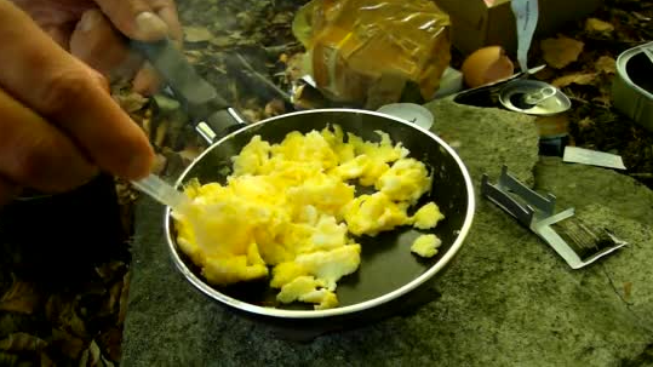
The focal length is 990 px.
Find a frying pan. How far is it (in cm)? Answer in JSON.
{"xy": [378, 252], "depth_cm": 65.1}
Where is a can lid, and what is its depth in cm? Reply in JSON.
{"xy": [533, 98], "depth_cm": 82.9}
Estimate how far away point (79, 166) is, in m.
0.49
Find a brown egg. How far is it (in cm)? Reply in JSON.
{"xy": [486, 67], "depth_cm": 86.9}
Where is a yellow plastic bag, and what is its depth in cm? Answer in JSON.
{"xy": [372, 41], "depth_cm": 85.2}
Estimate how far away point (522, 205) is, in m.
0.72
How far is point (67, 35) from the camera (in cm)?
75.6
